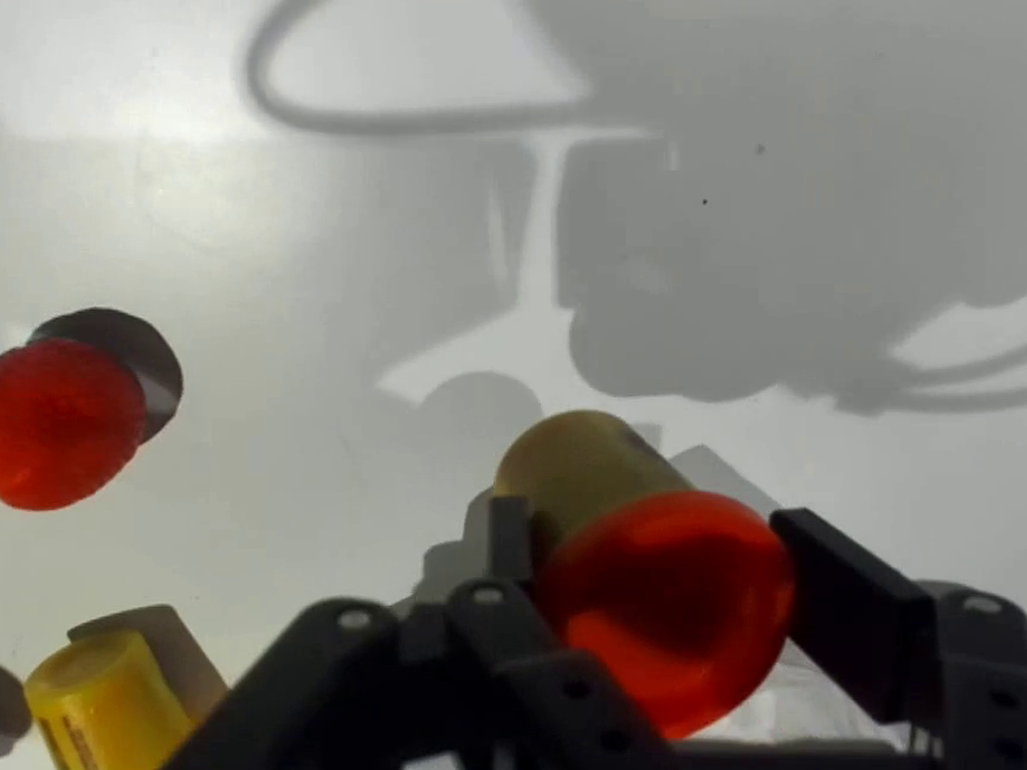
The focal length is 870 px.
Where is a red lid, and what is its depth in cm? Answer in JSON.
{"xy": [664, 589], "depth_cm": 15.2}
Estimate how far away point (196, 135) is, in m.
0.225
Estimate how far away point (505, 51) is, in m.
0.218
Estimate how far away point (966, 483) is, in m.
0.286
